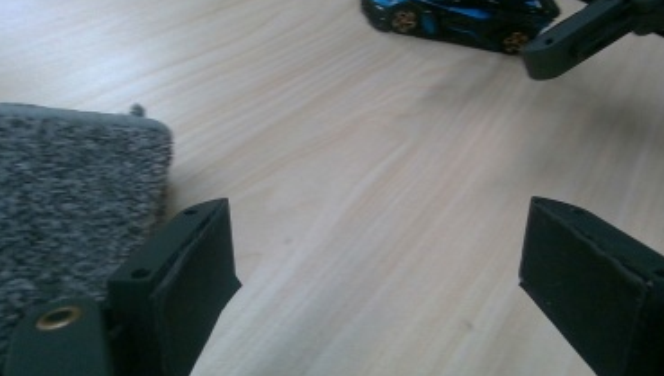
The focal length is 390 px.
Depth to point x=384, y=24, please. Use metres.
I'd estimate 0.300 m.
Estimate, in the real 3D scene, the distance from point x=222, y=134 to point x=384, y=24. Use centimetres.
The distance is about 16.4 cm.
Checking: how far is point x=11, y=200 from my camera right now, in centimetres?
About 12.5 cm from the camera.
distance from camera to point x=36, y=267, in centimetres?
Point x=36, y=267 sits about 12.3 cm away.
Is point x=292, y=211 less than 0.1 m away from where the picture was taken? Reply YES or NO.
NO
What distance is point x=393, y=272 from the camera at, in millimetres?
It's roughly 175 mm from the lens.
